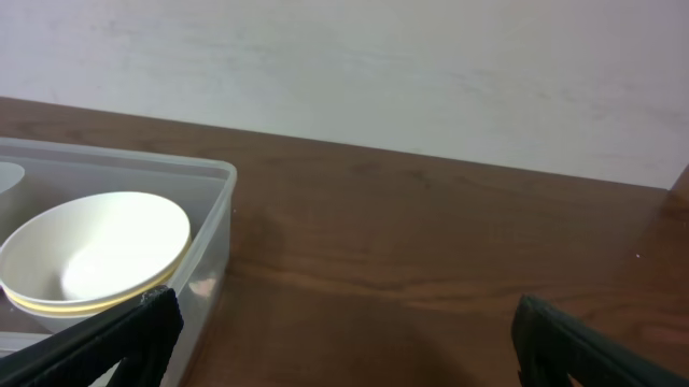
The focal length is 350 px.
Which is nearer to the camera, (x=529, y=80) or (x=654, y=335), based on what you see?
(x=654, y=335)

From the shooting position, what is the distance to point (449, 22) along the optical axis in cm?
50.8

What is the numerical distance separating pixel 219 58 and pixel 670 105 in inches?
28.52

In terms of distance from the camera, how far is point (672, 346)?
1.034ft

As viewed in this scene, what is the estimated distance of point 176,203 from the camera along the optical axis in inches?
12.06

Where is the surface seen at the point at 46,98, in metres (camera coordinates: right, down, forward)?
(-0.518, -0.165, 0.608)

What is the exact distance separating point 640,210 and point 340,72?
517 mm

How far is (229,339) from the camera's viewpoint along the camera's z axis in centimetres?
26.9

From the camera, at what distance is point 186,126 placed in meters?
0.597

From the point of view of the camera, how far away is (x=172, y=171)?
0.975 ft

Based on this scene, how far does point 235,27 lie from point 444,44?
0.316 m

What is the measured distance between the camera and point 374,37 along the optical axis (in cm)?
52.3

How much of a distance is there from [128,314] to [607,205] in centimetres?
65.3

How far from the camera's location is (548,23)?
1.658ft

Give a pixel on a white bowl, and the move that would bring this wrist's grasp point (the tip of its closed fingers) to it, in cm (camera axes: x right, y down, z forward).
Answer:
(97, 249), offset (-19.1, 1.1, 17.6)

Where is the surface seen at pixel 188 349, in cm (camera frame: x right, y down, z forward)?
(-11.2, 11.6, 25.5)

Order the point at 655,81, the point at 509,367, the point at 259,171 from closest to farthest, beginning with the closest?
the point at 509,367 → the point at 259,171 → the point at 655,81

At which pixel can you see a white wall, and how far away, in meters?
(432, 74), 0.547 meters
